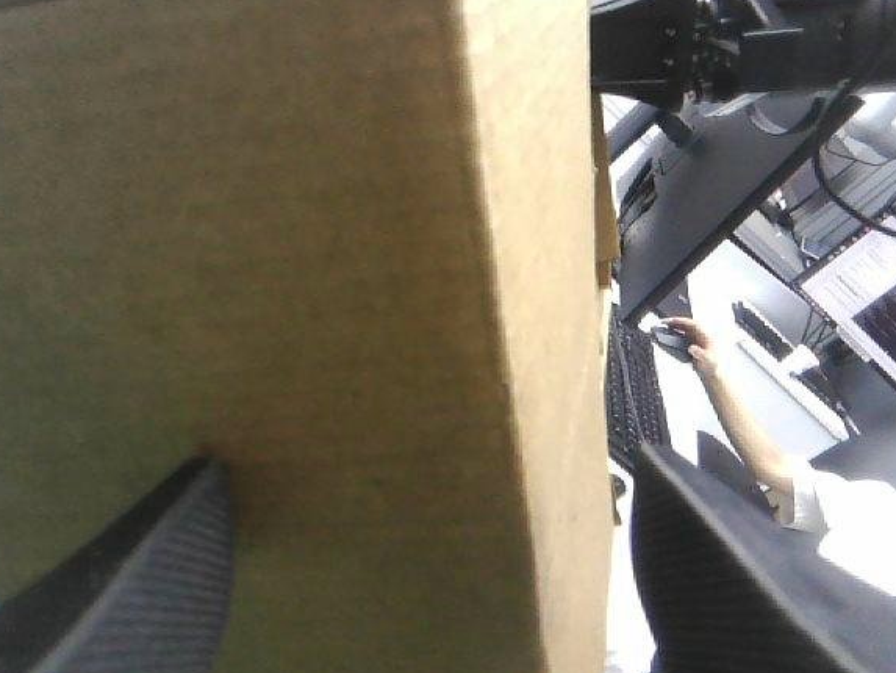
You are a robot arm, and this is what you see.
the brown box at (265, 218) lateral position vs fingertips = left 0.02 m
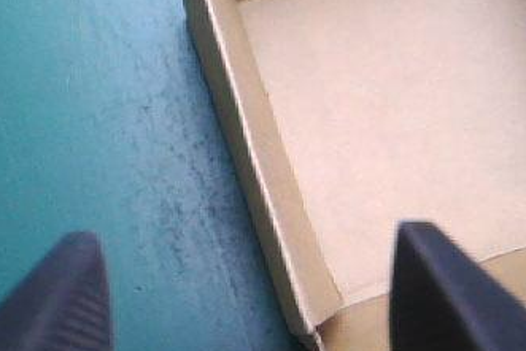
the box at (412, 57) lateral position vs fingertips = right 0.10 m
